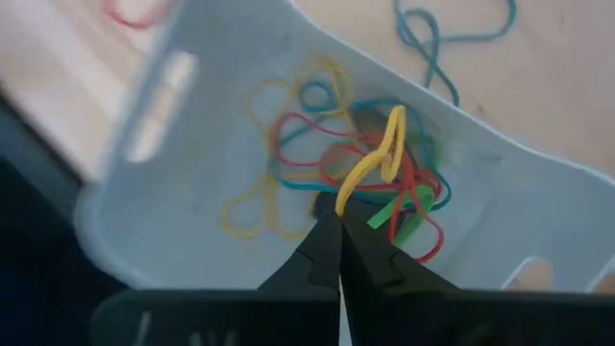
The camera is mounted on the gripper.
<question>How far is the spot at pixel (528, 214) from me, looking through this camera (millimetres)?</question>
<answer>194 mm.</answer>
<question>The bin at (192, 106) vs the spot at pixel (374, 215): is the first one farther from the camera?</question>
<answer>Yep.</answer>
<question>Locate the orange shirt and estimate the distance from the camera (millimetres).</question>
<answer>Orange shirt not visible.</answer>
